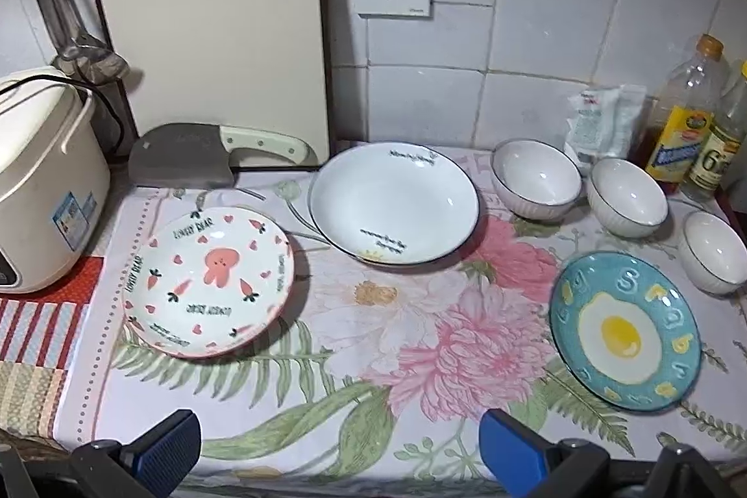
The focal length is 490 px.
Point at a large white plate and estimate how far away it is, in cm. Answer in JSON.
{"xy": [395, 211], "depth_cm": 58.9}
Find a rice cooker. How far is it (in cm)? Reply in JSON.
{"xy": [6, 182], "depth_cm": 41.4}
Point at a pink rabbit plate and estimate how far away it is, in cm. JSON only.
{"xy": [210, 282], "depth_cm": 54.8}
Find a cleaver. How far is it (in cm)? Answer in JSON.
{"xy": [200, 152], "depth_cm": 60.0}
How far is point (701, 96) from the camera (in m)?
0.459
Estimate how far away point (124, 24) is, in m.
0.477
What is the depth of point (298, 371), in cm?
48.9
